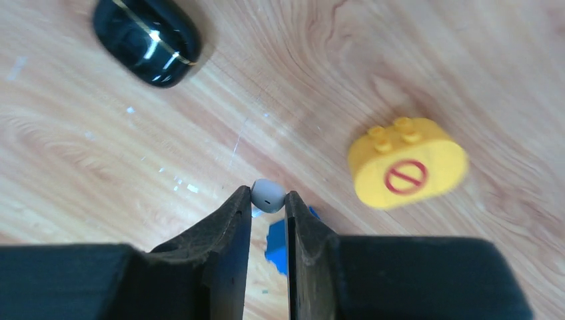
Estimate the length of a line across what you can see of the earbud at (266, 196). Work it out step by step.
True size ~ 1.5 cm
Endpoints: (262, 211), (272, 181)
Size in the image = sqrt((272 - 262)**2 + (211 - 181)**2) = 32 px
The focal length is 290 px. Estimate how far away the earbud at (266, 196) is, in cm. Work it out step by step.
Distance = focal length * true size / size in the image = 290 * 1.5 / 32 = 13.6 cm
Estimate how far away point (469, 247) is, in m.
0.033
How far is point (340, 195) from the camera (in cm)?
21.4
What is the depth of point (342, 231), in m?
0.232
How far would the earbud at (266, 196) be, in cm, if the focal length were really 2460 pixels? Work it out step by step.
Distance = focal length * true size / size in the image = 2460 * 1.5 / 32 = 115.3 cm
